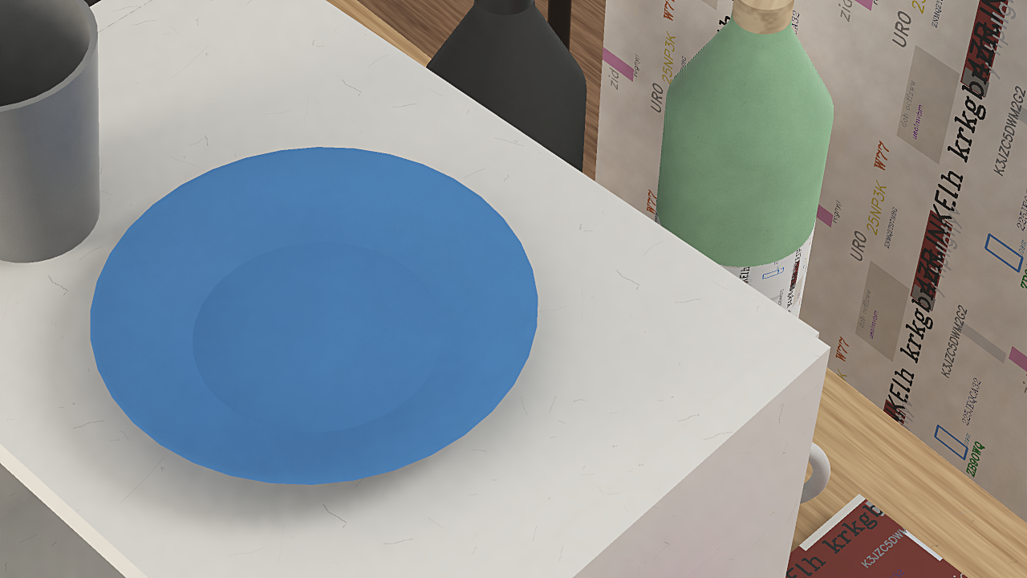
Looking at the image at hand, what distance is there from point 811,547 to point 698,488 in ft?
1.06

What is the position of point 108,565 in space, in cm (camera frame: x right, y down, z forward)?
(-22.4, 15.3, 115.7)

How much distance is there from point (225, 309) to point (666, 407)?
0.19 m

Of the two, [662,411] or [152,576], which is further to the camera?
[662,411]

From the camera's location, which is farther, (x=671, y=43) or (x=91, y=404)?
(x=671, y=43)

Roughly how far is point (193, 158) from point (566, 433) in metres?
0.23

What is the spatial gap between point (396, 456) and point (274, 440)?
0.06 meters

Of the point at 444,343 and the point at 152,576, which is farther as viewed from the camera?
the point at 444,343

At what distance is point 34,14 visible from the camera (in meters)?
0.90

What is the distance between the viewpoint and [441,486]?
2.764ft

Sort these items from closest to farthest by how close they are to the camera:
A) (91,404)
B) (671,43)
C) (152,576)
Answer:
(152,576) < (91,404) < (671,43)

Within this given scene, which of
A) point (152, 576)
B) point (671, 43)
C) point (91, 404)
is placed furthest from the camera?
point (671, 43)

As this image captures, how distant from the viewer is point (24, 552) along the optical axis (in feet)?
3.81

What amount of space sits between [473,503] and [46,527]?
1.375ft

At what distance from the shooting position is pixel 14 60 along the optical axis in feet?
3.01

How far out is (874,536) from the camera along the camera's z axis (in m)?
1.17

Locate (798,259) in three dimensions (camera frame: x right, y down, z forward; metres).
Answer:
(0.156, -0.016, 1.143)

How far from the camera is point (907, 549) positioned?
3.832ft

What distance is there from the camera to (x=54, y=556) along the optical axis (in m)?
1.16

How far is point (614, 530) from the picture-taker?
2.719 feet

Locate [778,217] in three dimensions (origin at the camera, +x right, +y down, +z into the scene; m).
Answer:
(0.140, -0.037, 1.101)

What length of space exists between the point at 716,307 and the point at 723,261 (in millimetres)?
218

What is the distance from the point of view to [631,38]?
1775mm
